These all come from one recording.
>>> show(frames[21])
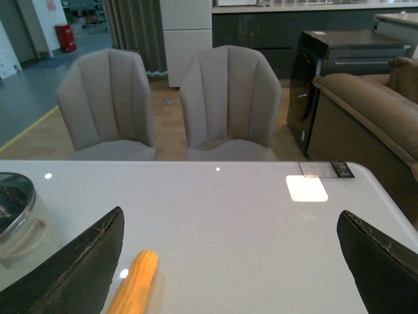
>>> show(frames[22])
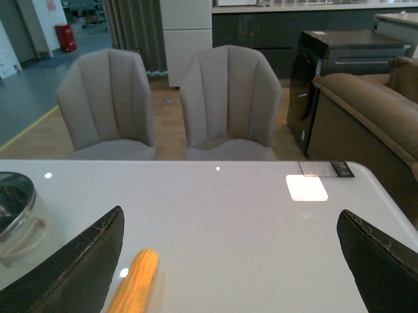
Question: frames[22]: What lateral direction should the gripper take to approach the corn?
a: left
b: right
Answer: a

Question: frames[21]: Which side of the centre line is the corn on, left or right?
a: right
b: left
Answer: b

